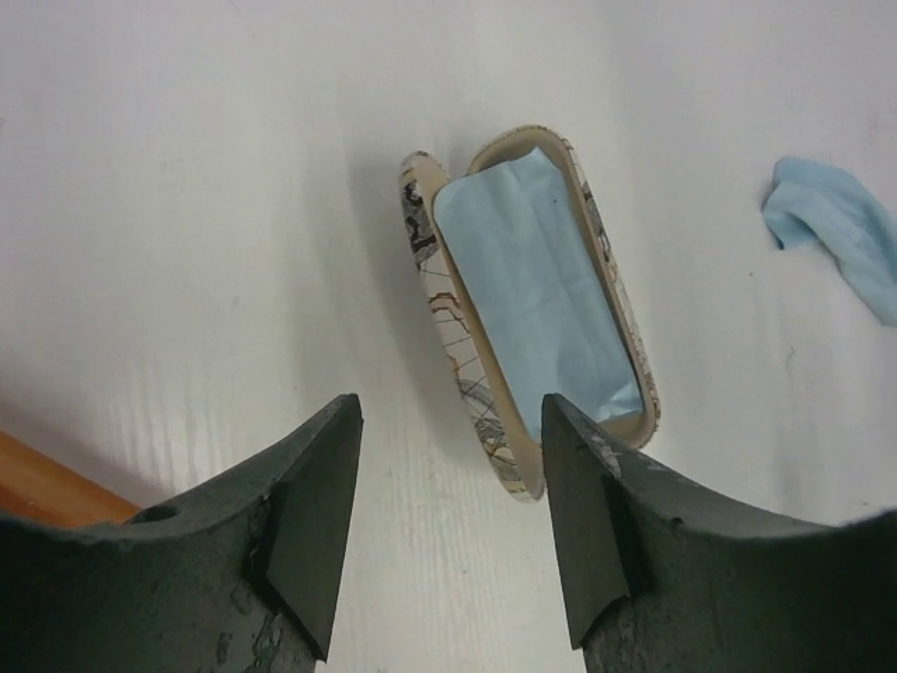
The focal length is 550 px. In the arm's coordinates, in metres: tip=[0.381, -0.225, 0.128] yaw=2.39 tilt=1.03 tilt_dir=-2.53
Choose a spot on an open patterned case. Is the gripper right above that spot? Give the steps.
Open patterned case: pixel (538, 300)
Spot straight below the gripper: (370, 402)
Gap right in the image ≈ 0.079 m
Gap up in the image ≈ 0.049 m
Image right, in the arm's axes = (cos(yaw), sin(yaw)) = (cos(2.39), sin(2.39)) = (-0.731, 0.683)
Image up, in the arm's axes = (-sin(yaw), cos(yaw)) = (-0.683, -0.731)
Move = gap right × image right + gap up × image up = 0.079 × (-0.731, 0.683) + 0.049 × (-0.683, -0.731) = (-0.091, 0.018) m
Goal = tip + move = (0.381, -0.225) + (-0.091, 0.018) = (0.290, -0.207) m
Distance to move = √((-0.091)² + 0.018²) = 0.093 m
Lined up (within 0.02 m)? 0.093 ≥ 0.02, so no
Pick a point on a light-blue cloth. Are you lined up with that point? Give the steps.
Light-blue cloth: pixel (841, 233)
Spot straight below the gripper: (370, 402)
Gap right in the image ≈ 0.292 m
Gap up in the image ≈ 0.103 m
Image right, in the arm's axes = (cos(yaw), sin(yaw)) = (cos(2.39), sin(2.39)) = (-0.731, 0.683)
Image up, in the arm's axes = (-sin(yaw), cos(yaw)) = (-0.683, -0.731)
Move = gap right × image right + gap up × image up = 0.292 × (-0.731, 0.683) + 0.103 × (-0.683, -0.731) = (-0.284, 0.124) m
Goal = tip + move = (0.381, -0.225) + (-0.284, 0.124) = (0.097, -0.101) m
Distance to move = √((-0.284)² + 0.124²) = 0.310 m
Lined up (within 0.02 m)? 0.310 ≥ 0.02, so no
